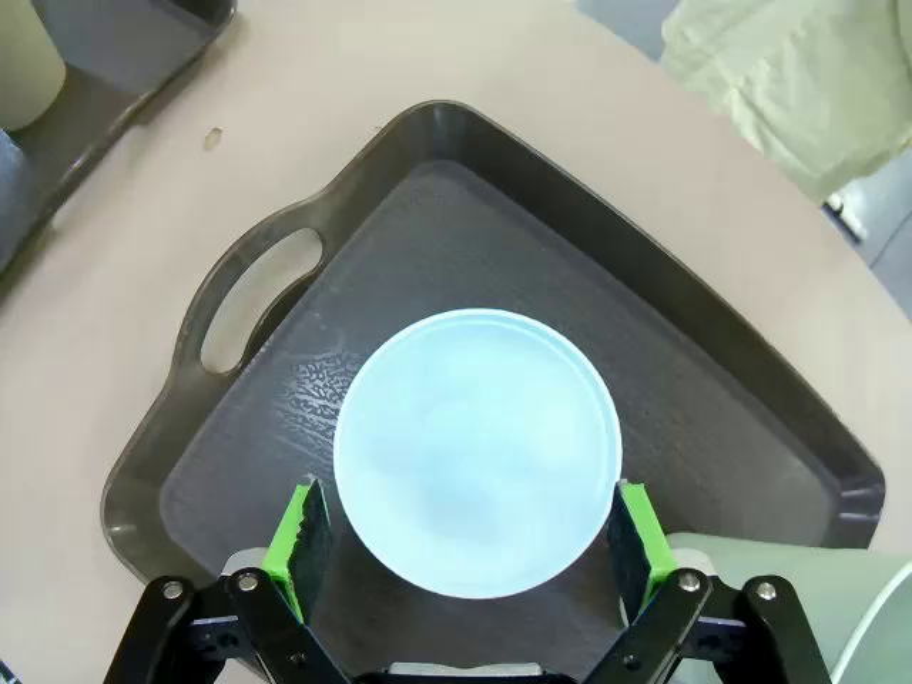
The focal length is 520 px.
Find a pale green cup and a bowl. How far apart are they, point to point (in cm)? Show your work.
Pale green cup: at (841, 582), depth: about 11.6 cm
Bowl: at (479, 449), depth: about 19.4 cm
Offset in the image plane: about 11.4 cm
Depth offset = 19.4 - 11.6 = 7.8 cm
Straight-line distance = sqrt(offset in the image plane^2 + depth offset^2) = sqrt(11.4^2 + 7.8^2) = 13.8 cm
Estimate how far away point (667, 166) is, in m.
0.288
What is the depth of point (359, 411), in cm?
18.8
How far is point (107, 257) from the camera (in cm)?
23.6
